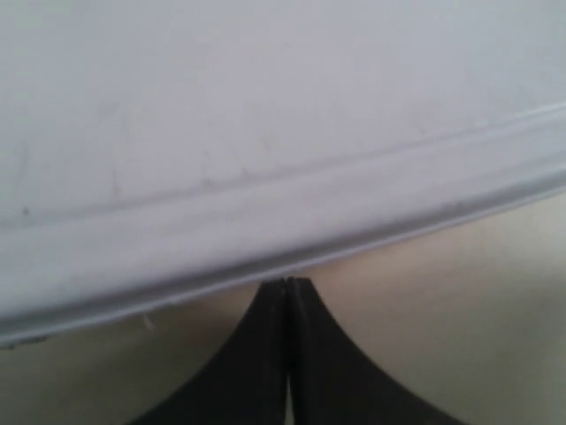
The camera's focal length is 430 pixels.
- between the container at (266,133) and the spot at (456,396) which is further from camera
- The container at (266,133).
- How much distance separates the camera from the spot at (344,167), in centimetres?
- Around 16.5cm.
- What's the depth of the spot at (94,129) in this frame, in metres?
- Around 0.152m.
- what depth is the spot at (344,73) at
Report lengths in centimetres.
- Around 17.8cm.
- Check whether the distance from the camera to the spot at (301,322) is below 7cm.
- No.
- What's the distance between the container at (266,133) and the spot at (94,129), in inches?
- Around 2.4in.
